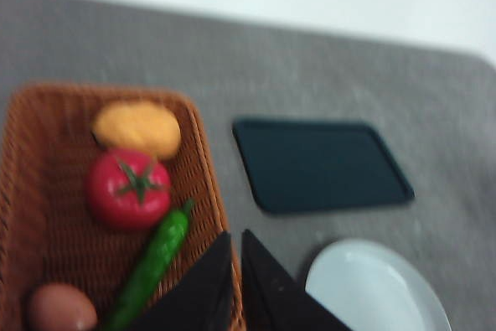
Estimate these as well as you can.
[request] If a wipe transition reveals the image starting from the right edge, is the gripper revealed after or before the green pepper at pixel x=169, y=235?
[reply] before
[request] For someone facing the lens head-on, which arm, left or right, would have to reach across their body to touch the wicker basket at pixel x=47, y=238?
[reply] left
